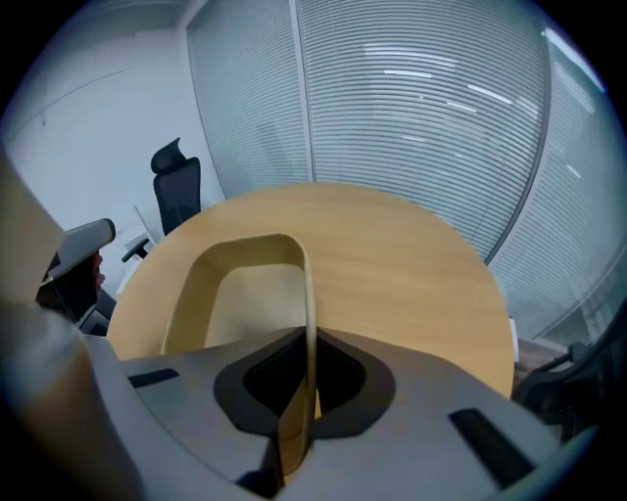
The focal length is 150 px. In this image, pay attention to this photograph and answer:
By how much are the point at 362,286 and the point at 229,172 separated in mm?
1336

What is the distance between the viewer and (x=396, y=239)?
284mm

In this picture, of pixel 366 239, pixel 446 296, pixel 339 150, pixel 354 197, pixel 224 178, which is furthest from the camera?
pixel 224 178

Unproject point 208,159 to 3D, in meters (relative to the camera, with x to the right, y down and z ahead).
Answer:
(-0.920, -0.789, 1.006)

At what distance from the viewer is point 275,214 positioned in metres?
0.42

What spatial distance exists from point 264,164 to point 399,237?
0.93 metres

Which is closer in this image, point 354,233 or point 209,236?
point 354,233

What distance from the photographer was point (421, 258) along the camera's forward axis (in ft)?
0.77

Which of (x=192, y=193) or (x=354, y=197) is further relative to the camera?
(x=192, y=193)

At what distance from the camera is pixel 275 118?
24.18 inches

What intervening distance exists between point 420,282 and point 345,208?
277 millimetres

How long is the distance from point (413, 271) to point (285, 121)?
85.2cm

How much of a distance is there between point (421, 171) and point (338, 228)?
0.47 metres

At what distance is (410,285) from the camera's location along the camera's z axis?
19.8cm

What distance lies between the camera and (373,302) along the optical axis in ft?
0.61

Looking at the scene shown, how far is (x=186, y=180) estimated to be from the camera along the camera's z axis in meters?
0.64

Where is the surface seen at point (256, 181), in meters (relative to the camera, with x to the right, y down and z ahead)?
(-0.420, -0.502, 0.977)

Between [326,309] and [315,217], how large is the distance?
0.836ft

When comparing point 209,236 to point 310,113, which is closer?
point 209,236

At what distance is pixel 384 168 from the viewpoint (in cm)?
54.4

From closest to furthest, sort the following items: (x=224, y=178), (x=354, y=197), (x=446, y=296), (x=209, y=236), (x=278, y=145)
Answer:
1. (x=446, y=296)
2. (x=209, y=236)
3. (x=354, y=197)
4. (x=278, y=145)
5. (x=224, y=178)

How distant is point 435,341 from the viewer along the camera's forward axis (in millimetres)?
131

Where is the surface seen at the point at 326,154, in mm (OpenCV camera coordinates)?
(60, -461, 632)
